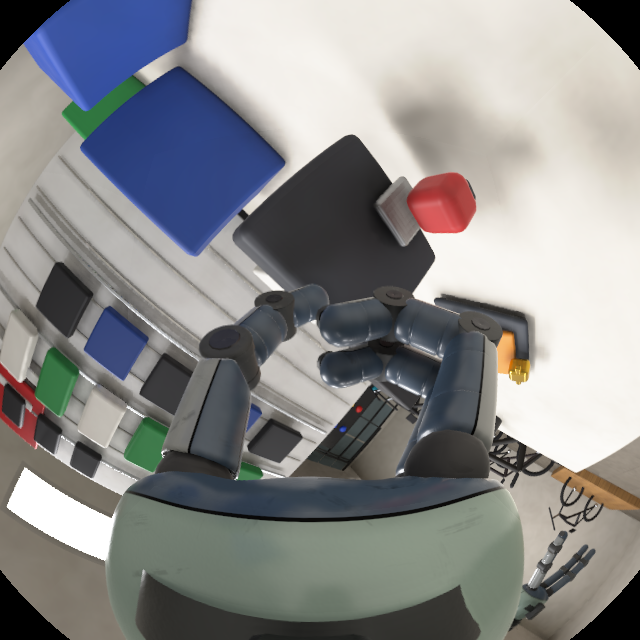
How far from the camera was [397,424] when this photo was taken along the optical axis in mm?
7286

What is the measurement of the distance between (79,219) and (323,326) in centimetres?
115.7

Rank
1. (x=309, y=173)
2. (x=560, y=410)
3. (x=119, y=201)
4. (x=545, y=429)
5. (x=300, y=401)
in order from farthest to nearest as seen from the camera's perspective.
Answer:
(x=300, y=401) > (x=119, y=201) > (x=545, y=429) > (x=560, y=410) > (x=309, y=173)

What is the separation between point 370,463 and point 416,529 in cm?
849.8

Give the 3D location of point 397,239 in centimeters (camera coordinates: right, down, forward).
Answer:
(5.7, -5.9, 16.7)

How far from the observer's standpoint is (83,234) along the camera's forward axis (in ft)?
1.99

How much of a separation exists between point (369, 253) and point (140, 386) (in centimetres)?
112.9

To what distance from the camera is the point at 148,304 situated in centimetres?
81.3

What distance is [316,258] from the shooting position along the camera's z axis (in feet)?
0.51

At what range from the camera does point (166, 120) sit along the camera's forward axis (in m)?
0.23

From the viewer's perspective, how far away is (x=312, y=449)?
138.1 centimetres

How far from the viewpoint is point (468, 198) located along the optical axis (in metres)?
0.12

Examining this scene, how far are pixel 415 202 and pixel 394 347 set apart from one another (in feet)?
0.31

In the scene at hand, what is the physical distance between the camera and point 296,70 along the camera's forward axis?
16.3 cm

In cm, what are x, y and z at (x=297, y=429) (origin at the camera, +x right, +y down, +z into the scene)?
(-12.7, 62.0, 128.8)

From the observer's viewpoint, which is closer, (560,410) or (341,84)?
(341,84)

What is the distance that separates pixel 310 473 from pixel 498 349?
5944mm

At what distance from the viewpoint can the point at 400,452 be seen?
654.6 cm

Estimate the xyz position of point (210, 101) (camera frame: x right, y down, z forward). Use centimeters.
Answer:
(-17.5, -35.0, 25.2)

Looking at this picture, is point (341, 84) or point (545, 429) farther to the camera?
point (545, 429)

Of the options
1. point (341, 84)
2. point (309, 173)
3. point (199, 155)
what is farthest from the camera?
point (199, 155)

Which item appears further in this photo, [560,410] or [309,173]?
[560,410]
